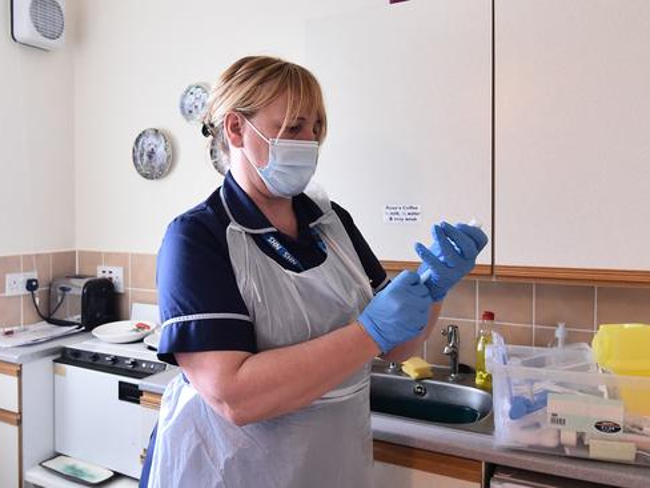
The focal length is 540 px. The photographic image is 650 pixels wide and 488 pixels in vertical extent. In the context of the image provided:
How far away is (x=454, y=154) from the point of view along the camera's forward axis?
4.73 feet

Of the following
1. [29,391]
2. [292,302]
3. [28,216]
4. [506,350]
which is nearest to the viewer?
[292,302]

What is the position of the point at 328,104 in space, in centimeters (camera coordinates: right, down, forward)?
(1, -42, 163)

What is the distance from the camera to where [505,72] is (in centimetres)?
137

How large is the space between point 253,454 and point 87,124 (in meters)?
2.20

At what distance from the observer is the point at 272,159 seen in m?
1.04

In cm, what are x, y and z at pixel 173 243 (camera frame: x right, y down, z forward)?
(-25, 0, 92)

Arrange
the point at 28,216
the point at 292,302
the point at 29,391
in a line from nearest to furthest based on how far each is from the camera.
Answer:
the point at 292,302 → the point at 29,391 → the point at 28,216

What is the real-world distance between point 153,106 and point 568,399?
2.10 metres

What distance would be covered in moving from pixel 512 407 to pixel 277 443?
1.71ft

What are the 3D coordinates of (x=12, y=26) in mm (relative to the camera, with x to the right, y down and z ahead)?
(-1340, -936, 2385)

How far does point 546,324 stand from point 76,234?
221 centimetres

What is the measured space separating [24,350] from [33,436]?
339mm

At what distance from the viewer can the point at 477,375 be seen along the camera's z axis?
5.36ft

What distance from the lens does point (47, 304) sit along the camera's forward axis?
2.58 meters

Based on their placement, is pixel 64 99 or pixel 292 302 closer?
pixel 292 302

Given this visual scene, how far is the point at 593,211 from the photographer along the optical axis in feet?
4.18

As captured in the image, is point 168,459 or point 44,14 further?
point 44,14

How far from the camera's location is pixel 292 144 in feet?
3.43

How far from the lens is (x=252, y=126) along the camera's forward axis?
1.04 metres

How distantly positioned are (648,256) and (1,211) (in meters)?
2.44

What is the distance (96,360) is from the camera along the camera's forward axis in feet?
6.95
